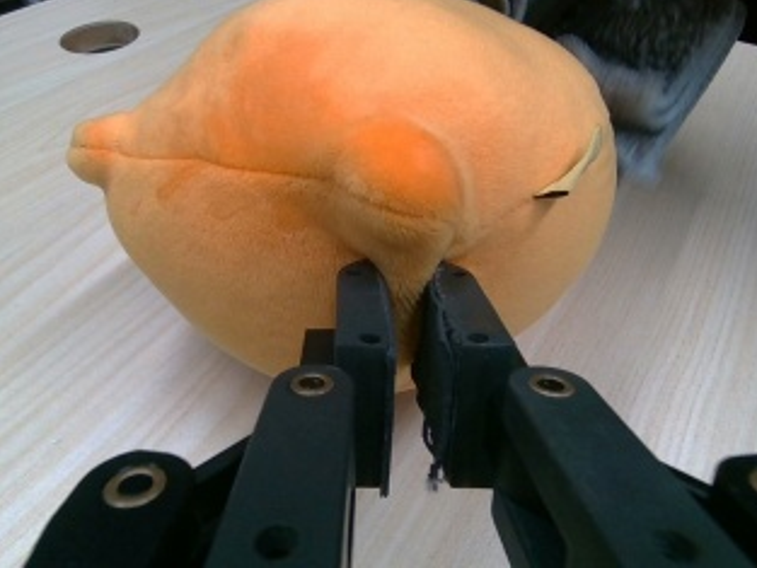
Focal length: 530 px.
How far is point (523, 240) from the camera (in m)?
0.120
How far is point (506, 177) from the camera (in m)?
0.106
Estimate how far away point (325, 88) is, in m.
0.099
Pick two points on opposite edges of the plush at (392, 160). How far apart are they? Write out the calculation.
True span: about 11.3 cm
Edges: (183, 312), (553, 44)
Apparent span = sqrt((553 - 183)^2 + (312 - 44)^2) = 457 px
